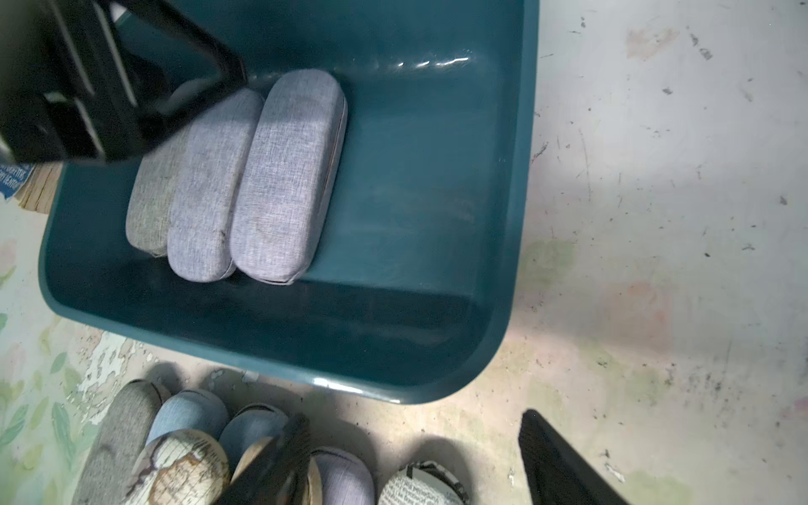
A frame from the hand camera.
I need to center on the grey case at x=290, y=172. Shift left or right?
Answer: Left, as far as I can tell.
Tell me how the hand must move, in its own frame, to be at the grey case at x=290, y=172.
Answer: The gripper should go 8.6 cm left, 4.7 cm up and 15.0 cm forward.
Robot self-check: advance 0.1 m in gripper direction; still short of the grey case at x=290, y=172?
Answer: Yes.
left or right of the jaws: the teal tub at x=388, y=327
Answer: Easy: left.
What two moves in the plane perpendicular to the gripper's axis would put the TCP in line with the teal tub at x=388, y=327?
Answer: To line the gripper up with the teal tub at x=388, y=327 in its own frame, it should move 1.3 cm left and 4.7 cm down.
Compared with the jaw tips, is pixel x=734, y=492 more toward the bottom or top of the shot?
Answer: Pixel x=734, y=492 is nearer the bottom of the shot than the jaw tips.
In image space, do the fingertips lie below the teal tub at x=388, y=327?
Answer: Yes.
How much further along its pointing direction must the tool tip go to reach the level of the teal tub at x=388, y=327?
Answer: Roughly 10.2 cm.
